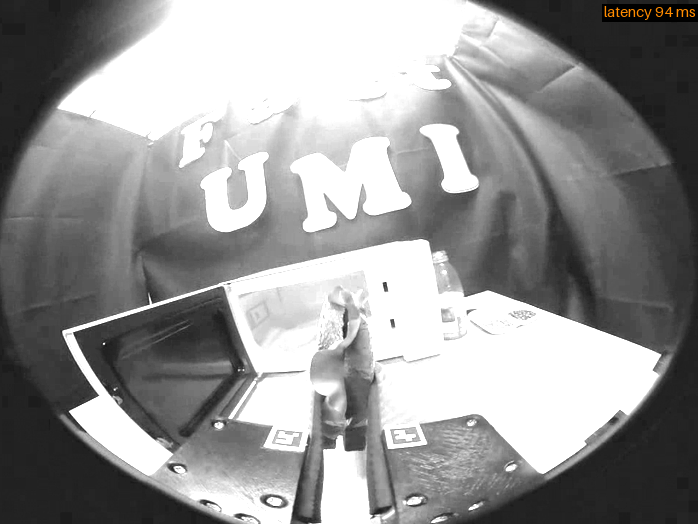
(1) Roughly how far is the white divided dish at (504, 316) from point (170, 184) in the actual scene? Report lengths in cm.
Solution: approximately 135.6 centimeters
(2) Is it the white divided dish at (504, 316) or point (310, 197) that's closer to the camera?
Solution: the white divided dish at (504, 316)
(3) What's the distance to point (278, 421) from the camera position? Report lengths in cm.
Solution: approximately 7.1 centimeters
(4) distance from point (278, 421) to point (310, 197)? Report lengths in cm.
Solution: approximately 74.2 centimeters
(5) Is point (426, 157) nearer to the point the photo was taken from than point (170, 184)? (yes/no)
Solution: yes
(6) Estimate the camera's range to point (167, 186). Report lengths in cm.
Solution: approximately 81.9 centimeters
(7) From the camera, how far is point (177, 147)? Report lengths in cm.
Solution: approximately 84.3 centimeters
